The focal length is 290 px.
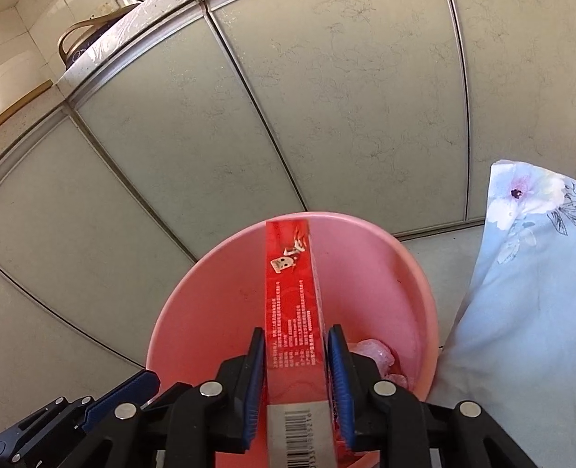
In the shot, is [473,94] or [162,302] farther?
[162,302]

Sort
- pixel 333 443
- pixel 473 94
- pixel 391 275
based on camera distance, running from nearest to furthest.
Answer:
1. pixel 333 443
2. pixel 391 275
3. pixel 473 94

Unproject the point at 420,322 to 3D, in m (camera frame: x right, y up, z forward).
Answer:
(0.082, -0.053, 0.158)

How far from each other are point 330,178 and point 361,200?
0.325 feet

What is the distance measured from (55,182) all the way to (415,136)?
2.398 feet

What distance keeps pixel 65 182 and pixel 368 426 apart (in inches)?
25.50

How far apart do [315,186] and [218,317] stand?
42.3cm

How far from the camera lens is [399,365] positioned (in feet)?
0.95

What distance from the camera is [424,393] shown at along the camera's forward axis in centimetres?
11.6

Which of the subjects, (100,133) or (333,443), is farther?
(100,133)

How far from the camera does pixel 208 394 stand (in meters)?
0.07

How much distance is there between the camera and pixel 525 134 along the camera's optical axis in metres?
0.45

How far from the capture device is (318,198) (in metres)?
0.65

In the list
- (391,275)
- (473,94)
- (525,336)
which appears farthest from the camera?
(473,94)

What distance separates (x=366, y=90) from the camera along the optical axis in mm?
460

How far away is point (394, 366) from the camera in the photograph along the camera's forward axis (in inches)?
11.55

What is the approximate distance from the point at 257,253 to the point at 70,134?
55.4 centimetres

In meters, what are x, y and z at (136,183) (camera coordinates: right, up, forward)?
(-0.375, 0.132, 0.636)

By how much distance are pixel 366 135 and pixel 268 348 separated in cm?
51.0

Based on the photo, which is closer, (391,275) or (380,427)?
(380,427)

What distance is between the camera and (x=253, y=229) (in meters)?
0.26

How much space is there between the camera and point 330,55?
0.42 metres

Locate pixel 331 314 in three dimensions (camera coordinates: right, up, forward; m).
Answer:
(0.051, -0.094, 0.325)
